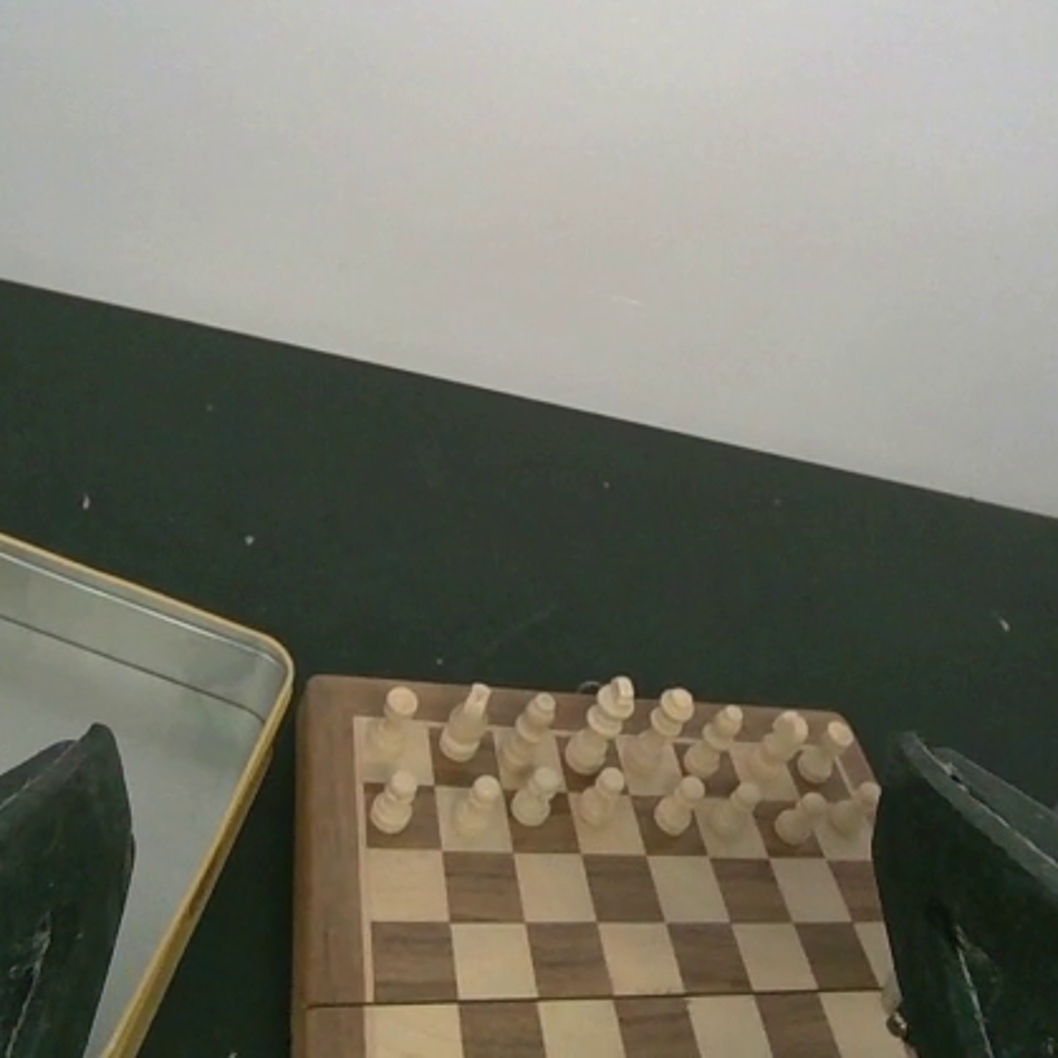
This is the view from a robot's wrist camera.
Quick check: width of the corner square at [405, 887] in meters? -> It measures about 0.031m.
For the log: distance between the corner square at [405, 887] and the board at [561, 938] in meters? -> Roughly 0.064m.
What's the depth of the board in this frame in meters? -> About 0.383m from the camera.
